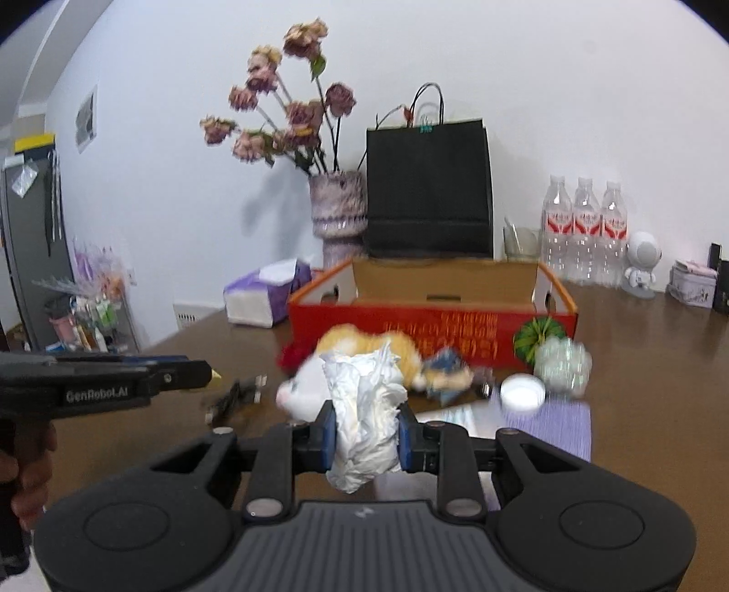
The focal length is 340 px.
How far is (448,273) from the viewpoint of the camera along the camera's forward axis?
545mm

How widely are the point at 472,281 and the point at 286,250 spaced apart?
59.6 cm

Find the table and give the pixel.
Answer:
(661, 386)

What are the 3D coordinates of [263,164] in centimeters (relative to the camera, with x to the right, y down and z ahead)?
(-29.9, -47.5, 86.9)

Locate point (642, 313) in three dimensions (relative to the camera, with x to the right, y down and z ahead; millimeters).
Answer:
(488, -27, 453)

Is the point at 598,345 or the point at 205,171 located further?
the point at 205,171

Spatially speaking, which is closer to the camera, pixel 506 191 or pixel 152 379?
pixel 152 379

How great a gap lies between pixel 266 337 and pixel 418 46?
2.342 feet

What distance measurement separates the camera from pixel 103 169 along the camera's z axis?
48.44 inches

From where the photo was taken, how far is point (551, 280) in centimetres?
41.4

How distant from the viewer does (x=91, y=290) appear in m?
1.398

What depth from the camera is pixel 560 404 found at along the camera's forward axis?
268mm

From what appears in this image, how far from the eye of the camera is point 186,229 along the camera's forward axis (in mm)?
1098

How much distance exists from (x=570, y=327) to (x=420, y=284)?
11.74 inches

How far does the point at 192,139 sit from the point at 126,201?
60.3cm

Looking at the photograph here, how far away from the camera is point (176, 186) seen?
1.043m

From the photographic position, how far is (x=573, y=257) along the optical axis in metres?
0.597

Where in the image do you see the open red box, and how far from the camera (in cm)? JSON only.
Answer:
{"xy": [432, 319], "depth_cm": 34.5}

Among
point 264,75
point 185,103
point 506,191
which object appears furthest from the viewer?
point 185,103
